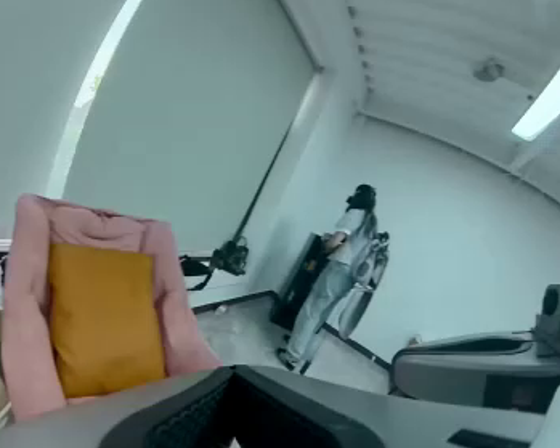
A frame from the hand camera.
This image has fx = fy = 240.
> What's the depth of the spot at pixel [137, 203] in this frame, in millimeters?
1246 mm
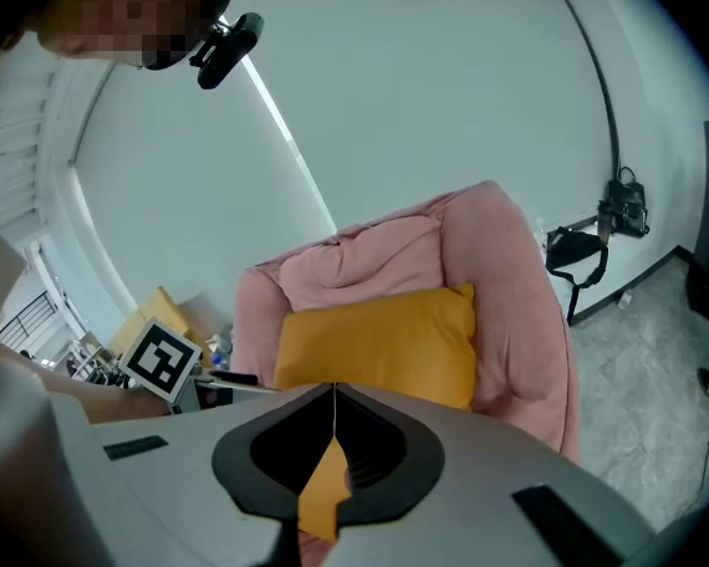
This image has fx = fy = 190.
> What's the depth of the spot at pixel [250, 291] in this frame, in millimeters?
442 mm
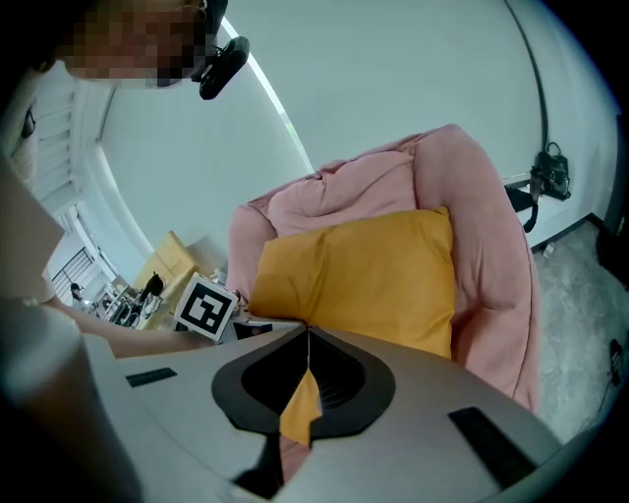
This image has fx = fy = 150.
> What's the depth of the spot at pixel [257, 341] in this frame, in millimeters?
76 mm
